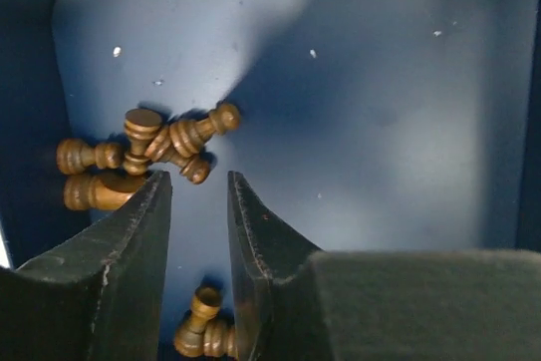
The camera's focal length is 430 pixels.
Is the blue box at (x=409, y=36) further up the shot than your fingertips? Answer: yes
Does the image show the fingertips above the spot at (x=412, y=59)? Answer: no
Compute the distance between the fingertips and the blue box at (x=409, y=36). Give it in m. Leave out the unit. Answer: 0.092
